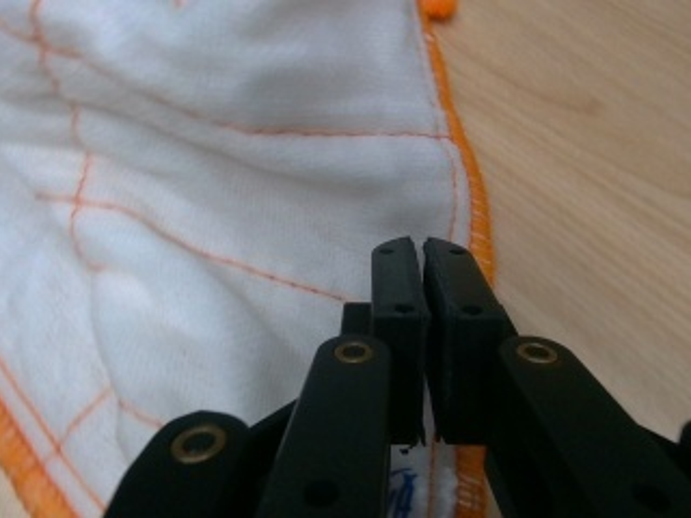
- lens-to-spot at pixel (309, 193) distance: 111 mm
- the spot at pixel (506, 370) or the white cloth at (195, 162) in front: the spot at pixel (506, 370)
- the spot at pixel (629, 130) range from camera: 139 mm
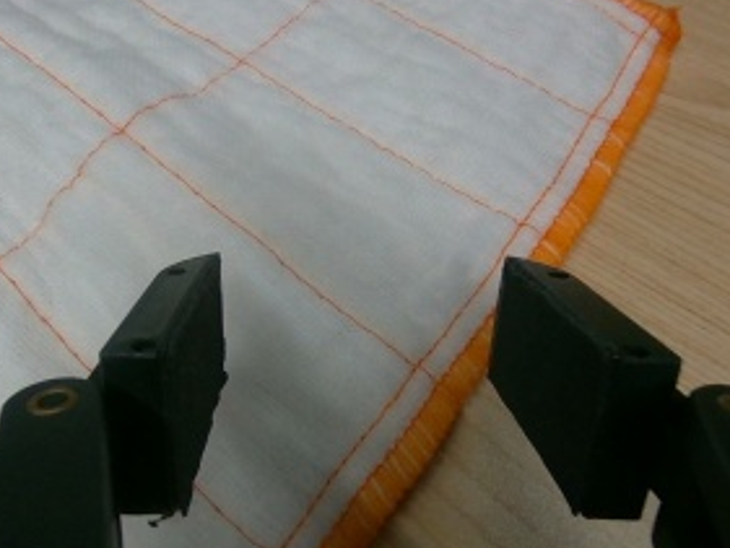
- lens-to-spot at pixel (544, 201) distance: 148 mm
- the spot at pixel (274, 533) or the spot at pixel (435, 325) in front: the spot at pixel (274, 533)
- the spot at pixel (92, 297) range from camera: 121 mm
